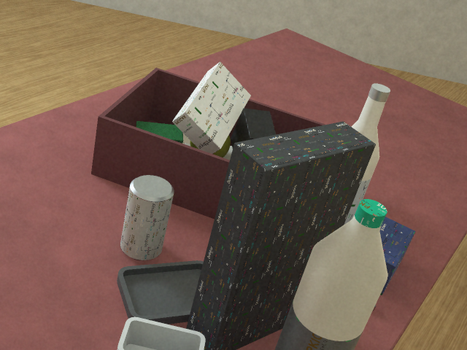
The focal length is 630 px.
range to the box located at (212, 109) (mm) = 1128
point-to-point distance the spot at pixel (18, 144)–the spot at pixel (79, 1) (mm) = 3177
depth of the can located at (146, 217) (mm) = 933
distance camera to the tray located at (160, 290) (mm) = 934
